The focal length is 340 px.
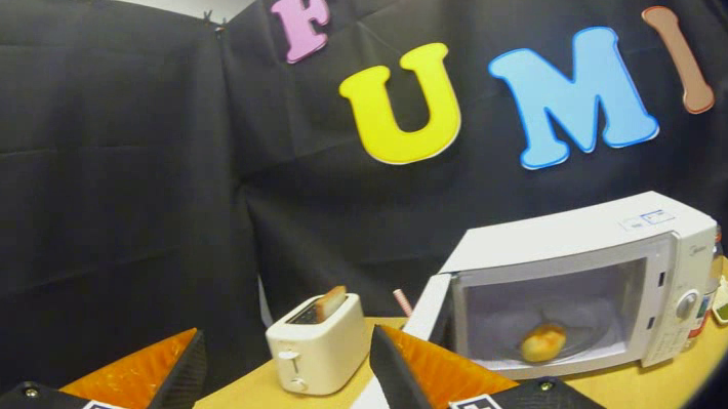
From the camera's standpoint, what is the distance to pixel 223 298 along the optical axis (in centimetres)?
87.3

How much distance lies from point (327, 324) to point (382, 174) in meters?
0.469

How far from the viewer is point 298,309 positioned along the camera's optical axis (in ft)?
1.888

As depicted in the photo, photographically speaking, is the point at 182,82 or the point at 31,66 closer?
the point at 31,66

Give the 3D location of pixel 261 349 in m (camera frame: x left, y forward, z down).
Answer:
(0.300, 0.939, 0.531)

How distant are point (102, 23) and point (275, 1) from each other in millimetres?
610

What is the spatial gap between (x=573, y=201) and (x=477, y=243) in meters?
0.294

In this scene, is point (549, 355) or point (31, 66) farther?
point (31, 66)

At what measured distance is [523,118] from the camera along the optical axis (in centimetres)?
65.9

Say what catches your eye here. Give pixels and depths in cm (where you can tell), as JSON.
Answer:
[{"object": "white microwave", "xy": [576, 280]}, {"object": "food", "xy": [542, 342]}, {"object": "white toaster", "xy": [318, 343], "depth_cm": 46.9}]

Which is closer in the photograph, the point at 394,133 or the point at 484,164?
the point at 484,164

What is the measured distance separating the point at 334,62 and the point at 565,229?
769 millimetres

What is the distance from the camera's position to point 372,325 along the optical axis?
765 millimetres

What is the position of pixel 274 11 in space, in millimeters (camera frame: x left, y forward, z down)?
(273, 968, -781)

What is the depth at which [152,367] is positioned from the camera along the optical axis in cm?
8.8

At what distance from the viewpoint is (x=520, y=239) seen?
1.567 ft

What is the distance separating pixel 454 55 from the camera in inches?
28.20

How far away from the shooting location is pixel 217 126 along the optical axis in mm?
982
